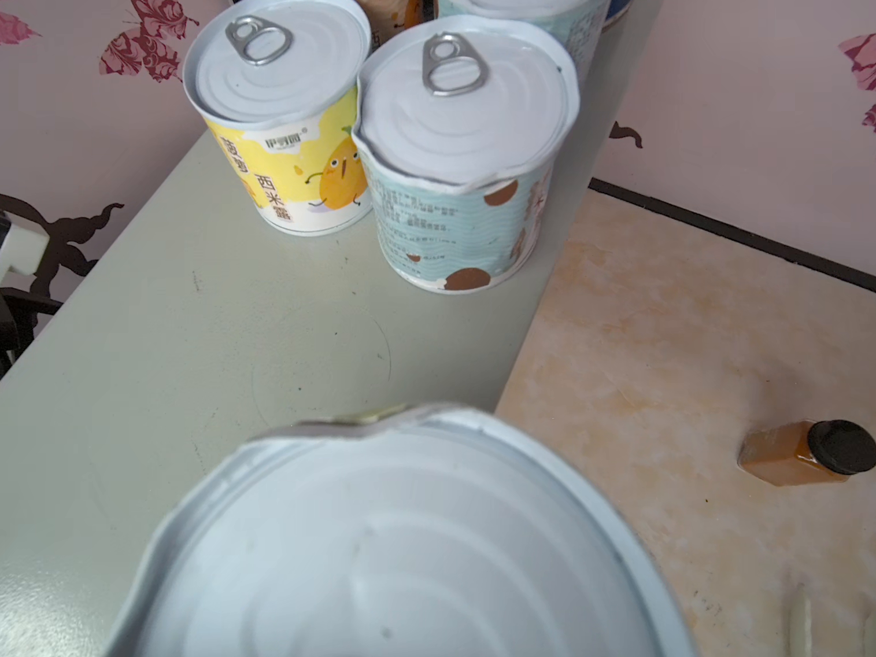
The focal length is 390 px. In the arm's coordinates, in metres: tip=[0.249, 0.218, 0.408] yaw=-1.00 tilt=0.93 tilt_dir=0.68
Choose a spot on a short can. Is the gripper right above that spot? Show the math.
Short can: at (574, 32)
Spot straight below the gripper: (434, 536)
Gap right in the image ≈ 0.075 m
Gap up in the image ≈ 0.165 m
Image right, in the arm's axes = (cos(yaw), sin(yaw)) = (cos(-1.00), sin(-1.00)) = (0.540, -0.841)
Image up, in the arm's axes = (-sin(yaw), cos(yaw)) = (0.841, 0.540)
Move = gap right * image right + gap up * image up = 0.075 * (0.540, -0.841) + 0.165 * (0.841, 0.540) = (0.179, 0.026) m
Goal = tip + move = (0.249, 0.218) + (0.179, 0.026) = (0.428, 0.244) m
Length of the move = sqrt(0.179^2 + 0.026^2) = 0.181 m
Lined up (within 0.02 m)? 0.181 >= 0.02, so no
